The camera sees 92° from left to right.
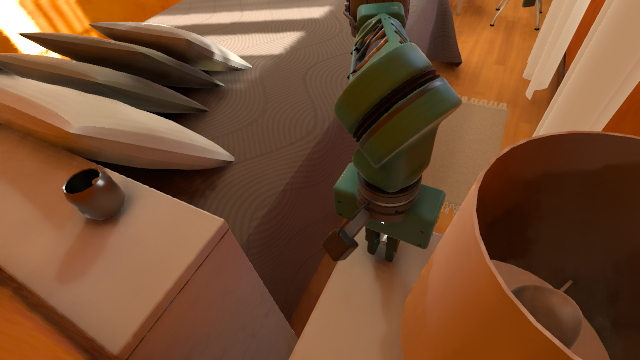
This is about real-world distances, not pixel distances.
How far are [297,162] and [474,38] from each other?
2.048 metres

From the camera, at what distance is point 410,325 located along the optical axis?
21.1 centimetres

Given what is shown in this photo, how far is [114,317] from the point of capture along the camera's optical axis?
0.356 meters

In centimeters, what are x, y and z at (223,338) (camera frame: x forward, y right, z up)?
(51.9, -16.3, -26.7)

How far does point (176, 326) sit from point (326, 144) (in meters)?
0.608

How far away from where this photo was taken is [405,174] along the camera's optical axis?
0.266 m

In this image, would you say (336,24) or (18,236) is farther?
(336,24)

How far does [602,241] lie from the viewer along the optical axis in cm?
19.1

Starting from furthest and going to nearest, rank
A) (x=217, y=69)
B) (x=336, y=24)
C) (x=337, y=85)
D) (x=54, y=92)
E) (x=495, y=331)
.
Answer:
(x=336, y=24), (x=217, y=69), (x=337, y=85), (x=54, y=92), (x=495, y=331)

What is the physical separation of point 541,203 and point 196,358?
49.5cm

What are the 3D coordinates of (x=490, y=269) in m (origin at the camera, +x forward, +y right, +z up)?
(0.109, 0.061, -0.032)

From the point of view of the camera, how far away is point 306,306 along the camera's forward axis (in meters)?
1.099

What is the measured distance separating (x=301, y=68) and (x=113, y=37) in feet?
2.067

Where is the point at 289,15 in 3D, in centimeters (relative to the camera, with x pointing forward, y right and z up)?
(144.5, -14.3, 77.2)

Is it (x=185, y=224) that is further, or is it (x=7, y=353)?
(x=185, y=224)

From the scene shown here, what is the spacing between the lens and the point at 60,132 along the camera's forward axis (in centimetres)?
49.1

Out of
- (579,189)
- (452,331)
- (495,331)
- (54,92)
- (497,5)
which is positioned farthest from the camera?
(497,5)

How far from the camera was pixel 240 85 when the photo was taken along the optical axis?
1.084m

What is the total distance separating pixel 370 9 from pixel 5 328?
0.547 metres

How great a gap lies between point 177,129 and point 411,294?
66.3 cm

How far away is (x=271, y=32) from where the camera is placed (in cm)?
134.4

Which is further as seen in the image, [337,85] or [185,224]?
[337,85]

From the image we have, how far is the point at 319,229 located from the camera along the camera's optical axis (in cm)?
103.9
